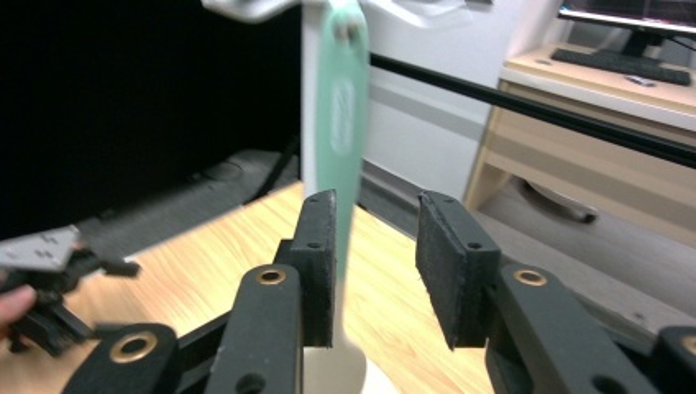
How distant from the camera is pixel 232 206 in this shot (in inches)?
68.40

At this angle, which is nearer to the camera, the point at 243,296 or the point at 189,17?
the point at 243,296

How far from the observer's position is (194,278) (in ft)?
1.784

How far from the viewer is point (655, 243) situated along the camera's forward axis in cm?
167.9

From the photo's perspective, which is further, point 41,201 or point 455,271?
point 41,201

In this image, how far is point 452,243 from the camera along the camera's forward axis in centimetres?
7.9

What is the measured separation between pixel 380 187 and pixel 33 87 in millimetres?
1472

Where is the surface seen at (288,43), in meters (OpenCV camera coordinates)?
(-0.300, -0.774, 1.799)

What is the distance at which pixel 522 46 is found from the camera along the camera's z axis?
1.352 meters

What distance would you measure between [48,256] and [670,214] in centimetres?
157.4

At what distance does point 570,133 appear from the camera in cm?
125.8

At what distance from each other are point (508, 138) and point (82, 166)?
164.8cm

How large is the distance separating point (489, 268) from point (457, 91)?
1.147m

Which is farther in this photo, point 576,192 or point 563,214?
point 563,214

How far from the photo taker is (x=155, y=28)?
130.9 cm

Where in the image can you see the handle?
(340, 123)

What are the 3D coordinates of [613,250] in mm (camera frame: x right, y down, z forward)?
(1216, 246, 1620)

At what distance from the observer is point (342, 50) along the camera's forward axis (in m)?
0.113
